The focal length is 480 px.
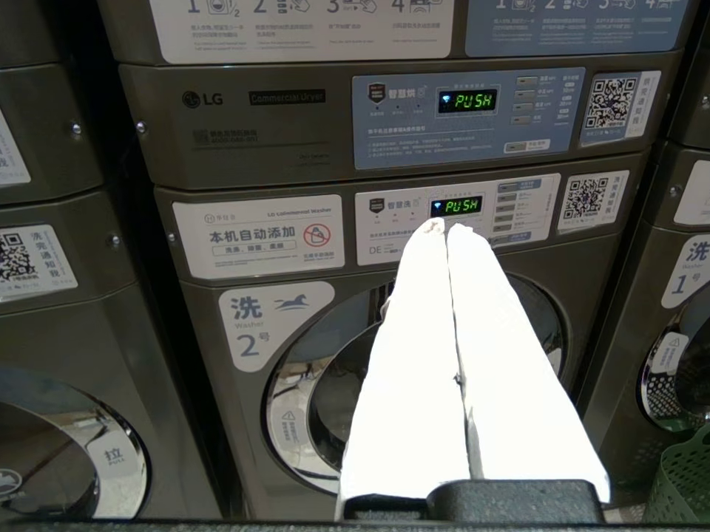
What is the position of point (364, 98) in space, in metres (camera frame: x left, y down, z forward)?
(-0.011, -0.178, 0.519)

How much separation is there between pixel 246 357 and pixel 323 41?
0.43 meters

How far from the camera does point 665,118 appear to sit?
26.15 inches

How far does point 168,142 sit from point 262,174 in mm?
99

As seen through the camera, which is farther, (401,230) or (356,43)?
(401,230)

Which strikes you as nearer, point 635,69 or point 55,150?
point 55,150

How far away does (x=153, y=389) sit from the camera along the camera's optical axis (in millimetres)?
730

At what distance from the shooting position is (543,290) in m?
0.75

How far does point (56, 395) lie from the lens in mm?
687

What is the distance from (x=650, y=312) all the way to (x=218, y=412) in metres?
0.78

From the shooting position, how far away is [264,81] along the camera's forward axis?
497 millimetres

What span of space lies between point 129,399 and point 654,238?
2.737 feet

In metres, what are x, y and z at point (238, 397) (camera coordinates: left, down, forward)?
(0.176, 0.199, 0.749)

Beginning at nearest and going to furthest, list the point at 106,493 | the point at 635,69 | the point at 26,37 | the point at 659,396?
the point at 26,37 < the point at 635,69 < the point at 106,493 < the point at 659,396

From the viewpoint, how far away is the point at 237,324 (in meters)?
0.67

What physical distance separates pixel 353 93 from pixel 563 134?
275 millimetres

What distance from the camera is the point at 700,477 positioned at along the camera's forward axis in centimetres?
110.1

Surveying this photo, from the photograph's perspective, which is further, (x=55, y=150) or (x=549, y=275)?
(x=549, y=275)

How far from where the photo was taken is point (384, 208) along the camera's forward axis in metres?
0.60

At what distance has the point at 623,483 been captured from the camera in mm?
1137

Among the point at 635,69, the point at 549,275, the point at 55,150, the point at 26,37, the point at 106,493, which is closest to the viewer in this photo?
the point at 26,37

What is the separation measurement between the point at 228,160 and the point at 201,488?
63.5 cm

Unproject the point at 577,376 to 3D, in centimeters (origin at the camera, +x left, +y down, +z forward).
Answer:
(-46.1, 23.0, 96.9)
